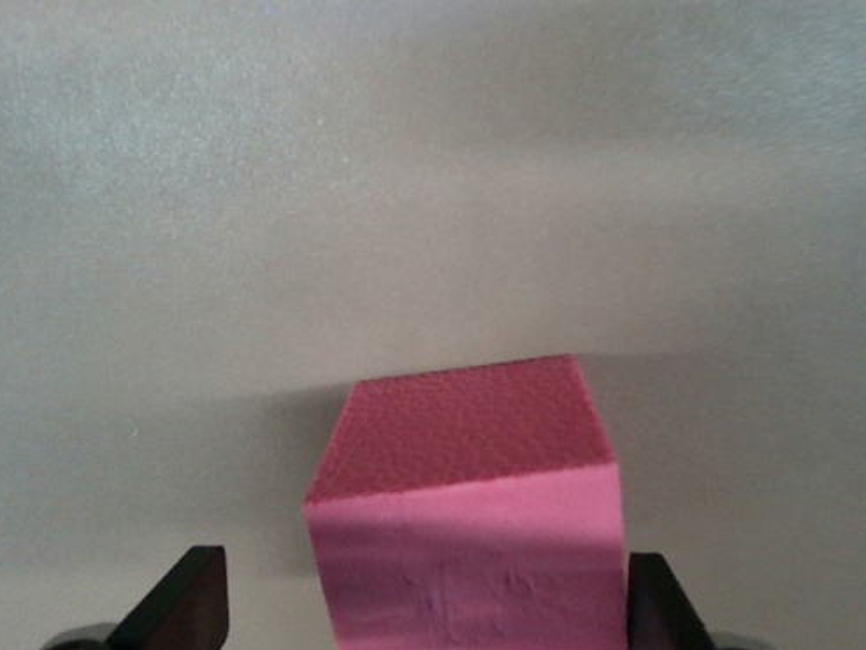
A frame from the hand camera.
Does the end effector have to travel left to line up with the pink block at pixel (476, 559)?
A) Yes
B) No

B)

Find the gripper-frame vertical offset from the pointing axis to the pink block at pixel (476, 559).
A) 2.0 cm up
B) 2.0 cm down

A)

